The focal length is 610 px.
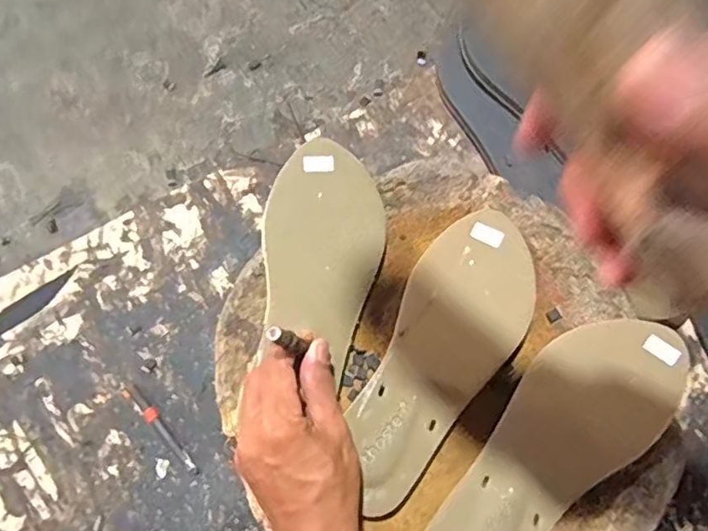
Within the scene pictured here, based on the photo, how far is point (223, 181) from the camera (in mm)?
606

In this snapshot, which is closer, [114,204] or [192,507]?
[192,507]

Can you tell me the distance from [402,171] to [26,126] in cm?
39.9

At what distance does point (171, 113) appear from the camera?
0.634 metres

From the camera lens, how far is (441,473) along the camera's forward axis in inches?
18.21

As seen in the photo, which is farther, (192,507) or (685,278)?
(192,507)

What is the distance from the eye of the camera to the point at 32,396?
55.0cm

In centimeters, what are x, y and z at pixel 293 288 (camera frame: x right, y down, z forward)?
(-4.7, 1.8, 47.9)

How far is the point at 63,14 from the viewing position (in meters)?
0.666

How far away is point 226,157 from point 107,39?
19.3 centimetres

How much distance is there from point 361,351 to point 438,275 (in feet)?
0.285

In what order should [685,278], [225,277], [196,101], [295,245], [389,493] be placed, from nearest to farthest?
[685,278], [389,493], [295,245], [225,277], [196,101]

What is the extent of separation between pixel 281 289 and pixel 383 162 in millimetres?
196

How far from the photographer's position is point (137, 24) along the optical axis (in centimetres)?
66.4

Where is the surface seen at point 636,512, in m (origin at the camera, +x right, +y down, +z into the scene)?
(0.206, 0.179, 0.443)

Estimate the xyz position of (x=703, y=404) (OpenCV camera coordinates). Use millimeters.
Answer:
(302, 120, 525)

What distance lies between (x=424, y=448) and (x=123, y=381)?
11.09 inches

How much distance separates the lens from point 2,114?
2.083 feet

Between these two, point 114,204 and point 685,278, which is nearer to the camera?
point 685,278

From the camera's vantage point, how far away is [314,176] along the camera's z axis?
0.499 m

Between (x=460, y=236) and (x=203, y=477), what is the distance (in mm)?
300

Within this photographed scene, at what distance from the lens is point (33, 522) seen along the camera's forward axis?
0.525 m

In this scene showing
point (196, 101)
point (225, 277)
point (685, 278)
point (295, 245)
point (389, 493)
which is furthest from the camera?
point (196, 101)
